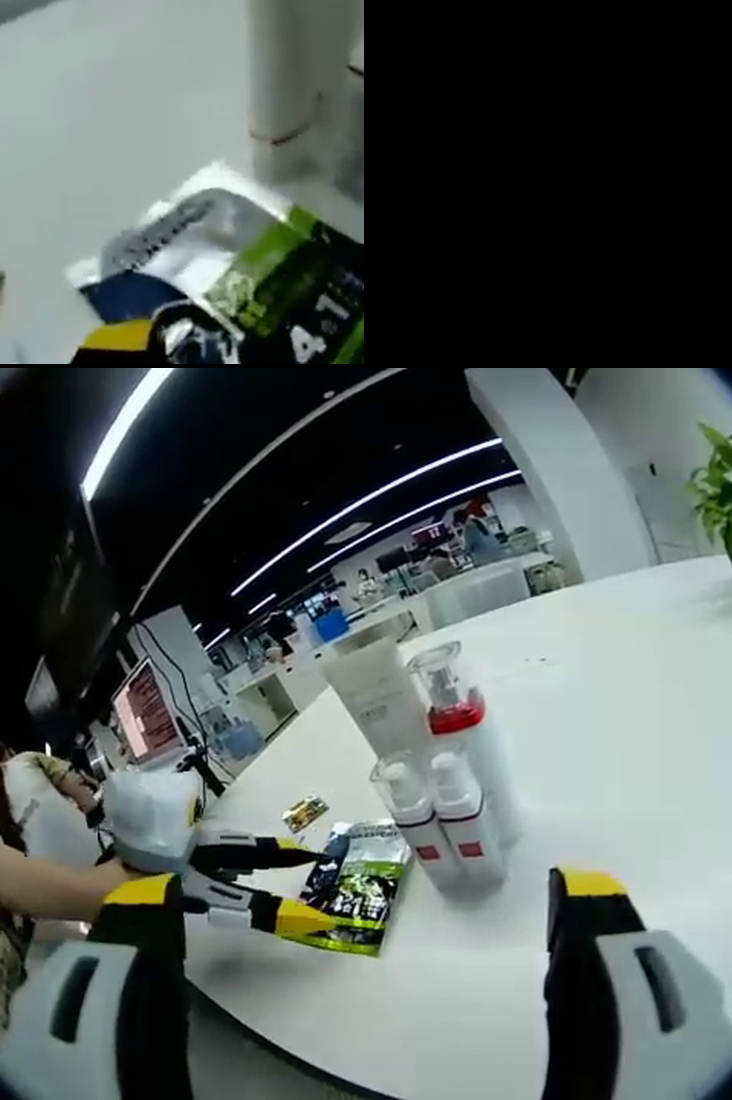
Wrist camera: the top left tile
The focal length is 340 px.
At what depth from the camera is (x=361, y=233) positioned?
0.531 feet

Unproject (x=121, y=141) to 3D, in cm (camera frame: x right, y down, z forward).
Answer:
(-4.8, -3.1, 25.9)

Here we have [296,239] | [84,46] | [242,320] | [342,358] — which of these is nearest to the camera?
[342,358]

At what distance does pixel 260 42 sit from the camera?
0.14m

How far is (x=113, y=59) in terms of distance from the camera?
39.1 cm

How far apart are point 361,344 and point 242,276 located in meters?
0.06

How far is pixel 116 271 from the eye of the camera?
6.74 inches

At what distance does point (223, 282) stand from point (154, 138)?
0.444ft

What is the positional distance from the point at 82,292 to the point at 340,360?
0.13 meters

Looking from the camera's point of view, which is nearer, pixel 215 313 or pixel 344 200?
pixel 215 313

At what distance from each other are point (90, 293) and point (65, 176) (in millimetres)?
105

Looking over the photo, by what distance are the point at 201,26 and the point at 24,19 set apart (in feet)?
1.95

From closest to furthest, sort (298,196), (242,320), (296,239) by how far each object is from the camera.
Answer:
(242,320), (296,239), (298,196)

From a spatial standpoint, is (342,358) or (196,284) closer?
(342,358)

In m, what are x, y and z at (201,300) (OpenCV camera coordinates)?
(0.007, 0.055, 0.150)

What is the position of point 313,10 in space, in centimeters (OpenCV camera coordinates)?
(6.0, -8.4, 13.8)

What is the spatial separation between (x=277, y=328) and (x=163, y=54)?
0.33 meters

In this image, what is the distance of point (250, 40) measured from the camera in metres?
0.14

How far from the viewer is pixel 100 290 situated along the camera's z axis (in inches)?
6.50

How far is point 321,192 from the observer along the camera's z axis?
188 mm

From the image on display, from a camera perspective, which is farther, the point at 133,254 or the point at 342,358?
the point at 133,254

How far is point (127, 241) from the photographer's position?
0.18m

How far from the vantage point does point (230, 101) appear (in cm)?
27.7
